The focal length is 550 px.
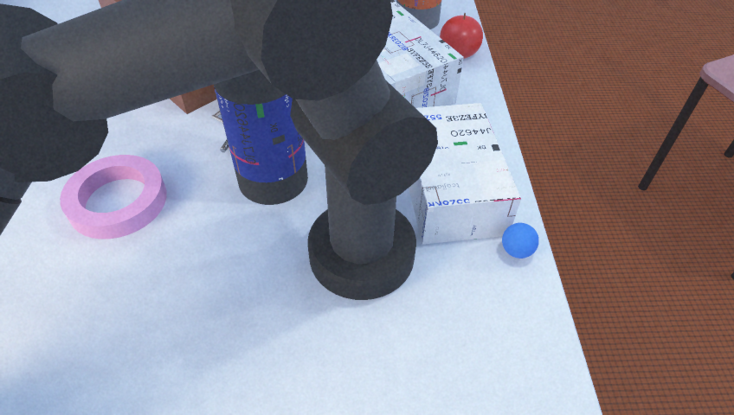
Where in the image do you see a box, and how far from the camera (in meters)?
(464,179), 0.608 meters

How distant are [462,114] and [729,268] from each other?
4.358 ft

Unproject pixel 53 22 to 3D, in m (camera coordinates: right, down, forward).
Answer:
(-0.241, -0.143, 0.421)

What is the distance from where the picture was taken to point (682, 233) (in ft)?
5.470

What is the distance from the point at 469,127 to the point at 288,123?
0.222m

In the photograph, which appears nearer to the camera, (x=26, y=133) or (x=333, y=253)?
(x=26, y=133)

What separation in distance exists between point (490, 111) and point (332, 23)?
50.7cm

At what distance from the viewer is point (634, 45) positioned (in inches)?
91.40

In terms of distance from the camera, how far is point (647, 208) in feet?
5.672

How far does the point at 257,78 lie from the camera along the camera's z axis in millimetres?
529

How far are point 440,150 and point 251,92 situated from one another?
22.6 cm

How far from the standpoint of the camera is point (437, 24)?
3.065 feet

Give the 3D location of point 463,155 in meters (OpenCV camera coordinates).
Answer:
(0.111, -0.060, 0.633)

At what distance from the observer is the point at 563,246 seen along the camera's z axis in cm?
162.9

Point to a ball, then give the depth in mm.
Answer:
[520, 240], 593 mm

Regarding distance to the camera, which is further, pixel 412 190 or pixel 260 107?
pixel 412 190

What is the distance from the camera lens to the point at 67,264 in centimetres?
60.9

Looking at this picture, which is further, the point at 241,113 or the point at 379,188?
the point at 241,113

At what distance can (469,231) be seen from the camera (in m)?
0.624
